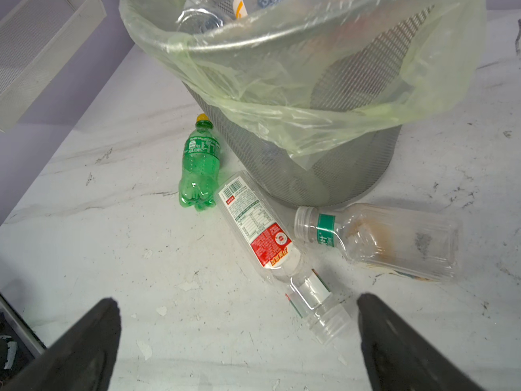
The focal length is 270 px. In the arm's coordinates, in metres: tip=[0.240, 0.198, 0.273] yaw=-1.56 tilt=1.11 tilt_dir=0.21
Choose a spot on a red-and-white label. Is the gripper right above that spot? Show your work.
Red-and-white label: at (260, 229)
Going straight down, the gripper lands at: (314, 337)
Error right in the image ≈ -0.041 m
Error up in the image ≈ 0.100 m
Image right, in the arm's axes = (cos(yaw), sin(yaw)) = (cos(-1.56), sin(-1.56)) = (0.011, -1.000)
Image up, in the arm's axes = (-sin(yaw), cos(yaw)) = (1.000, 0.011)
Move = error right × image right + error up × image up = -0.041 × (0.011, -1.000) + 0.100 × (1.000, 0.011) = (0.100, 0.042) m
Goal = tip + move = (0.240, 0.198) + (0.100, 0.042) = (0.340, 0.240) m
Length of the move = √(0.100² + 0.042²) = 0.108 m
Lined up (within 0.02 m)? 0.108 ≥ 0.02, so no
